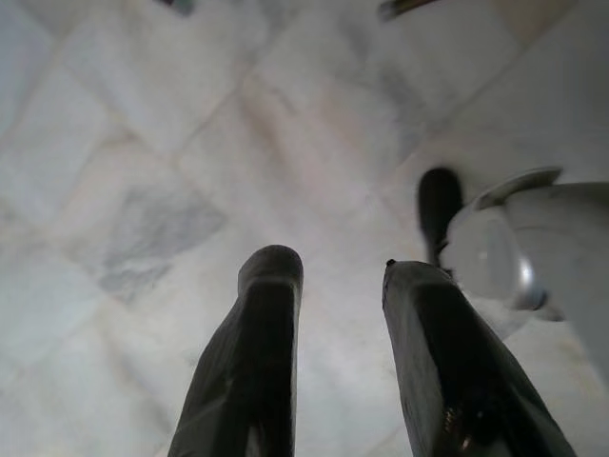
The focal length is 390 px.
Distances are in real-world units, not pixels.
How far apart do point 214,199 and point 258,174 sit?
8.7 cm

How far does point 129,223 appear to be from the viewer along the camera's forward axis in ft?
2.220

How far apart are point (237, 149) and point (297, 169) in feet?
0.350

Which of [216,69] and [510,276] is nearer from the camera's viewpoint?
[510,276]

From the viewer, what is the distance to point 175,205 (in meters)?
0.668

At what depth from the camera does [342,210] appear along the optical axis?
2.101ft

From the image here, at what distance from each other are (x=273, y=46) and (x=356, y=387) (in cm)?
58.8

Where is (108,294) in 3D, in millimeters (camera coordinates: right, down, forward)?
(-362, 124, 696)

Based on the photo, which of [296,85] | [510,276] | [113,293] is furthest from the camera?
[113,293]

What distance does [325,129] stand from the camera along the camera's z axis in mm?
630

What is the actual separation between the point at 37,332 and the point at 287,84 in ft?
2.144

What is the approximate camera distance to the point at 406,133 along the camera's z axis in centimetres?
61.8

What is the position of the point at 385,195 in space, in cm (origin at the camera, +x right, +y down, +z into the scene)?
(12.5, -4.9, 63.1)

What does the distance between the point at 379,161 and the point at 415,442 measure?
22.73 inches

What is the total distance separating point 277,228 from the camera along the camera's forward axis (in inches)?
25.80

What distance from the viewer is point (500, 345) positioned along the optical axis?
0.069 meters

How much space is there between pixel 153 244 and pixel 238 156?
216 mm

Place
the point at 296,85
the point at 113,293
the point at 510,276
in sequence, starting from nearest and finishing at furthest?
the point at 510,276 → the point at 296,85 → the point at 113,293

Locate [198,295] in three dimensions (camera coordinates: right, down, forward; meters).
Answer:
(-0.194, 0.123, 0.684)

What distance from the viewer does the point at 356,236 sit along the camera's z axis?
64.3cm

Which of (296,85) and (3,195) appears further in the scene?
(3,195)

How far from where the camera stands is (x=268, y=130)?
64.0 cm

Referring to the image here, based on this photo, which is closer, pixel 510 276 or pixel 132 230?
pixel 510 276
